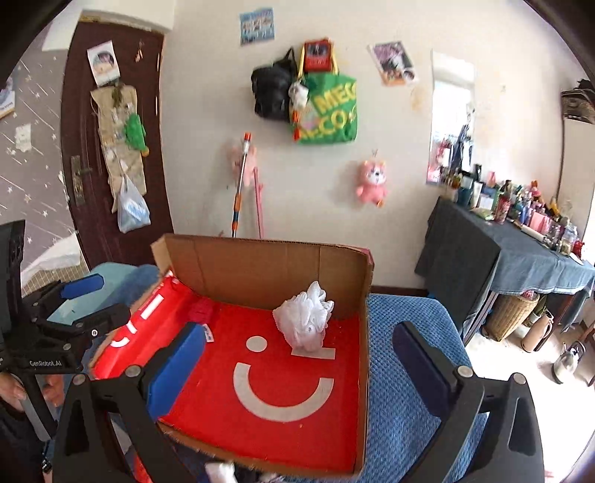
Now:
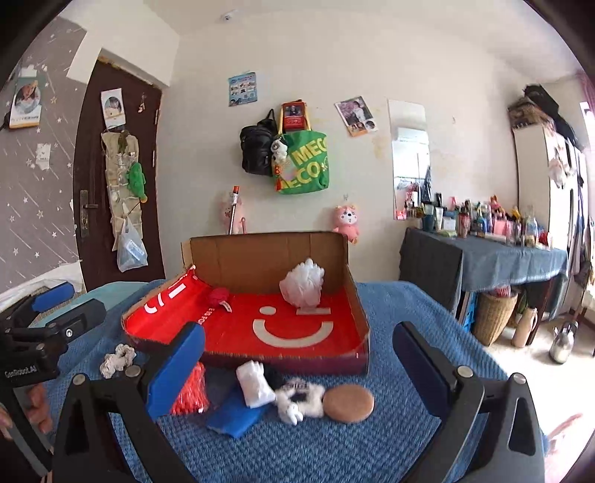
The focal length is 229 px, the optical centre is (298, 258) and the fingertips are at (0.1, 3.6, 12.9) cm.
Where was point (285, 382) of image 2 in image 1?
[257, 480]
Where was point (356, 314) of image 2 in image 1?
[362, 394]
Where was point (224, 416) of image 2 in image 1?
out of view
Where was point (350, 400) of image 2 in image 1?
out of view
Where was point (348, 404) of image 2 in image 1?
out of view
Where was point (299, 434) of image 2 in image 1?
out of view
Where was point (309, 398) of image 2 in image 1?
out of view
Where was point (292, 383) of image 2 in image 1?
[266, 481]
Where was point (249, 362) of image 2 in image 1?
[217, 463]
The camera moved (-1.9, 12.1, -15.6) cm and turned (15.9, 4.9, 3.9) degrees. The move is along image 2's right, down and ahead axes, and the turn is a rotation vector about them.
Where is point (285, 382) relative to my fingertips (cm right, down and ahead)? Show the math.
In image 1: (257, 480)
Lens distortion: too large to triangulate
Estimated depth ≈ 23.8 cm
Right of the camera ≈ -1.5 cm
Down from the camera ≈ 14.6 cm
Offset = (right, down, depth) - fingertips = (-1.5, 14.6, 23.8) - (0.1, 3.6, 12.9) = (-1.6, 11.0, 10.9) cm
Would closing now pinch that exact spot? no
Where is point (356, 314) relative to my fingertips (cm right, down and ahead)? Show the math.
In image 1: (362, 394)
Lens distortion: too large to triangulate
Estimated depth ≈ 31.7 cm
Right of the camera ≈ 8.5 cm
Down from the camera ≈ 8.2 cm
Offset = (right, down, depth) - fingertips = (8.5, 8.2, 31.7) - (0.1, 3.6, 12.9) = (8.4, 4.6, 18.8) cm
Would closing now pinch that exact spot? no
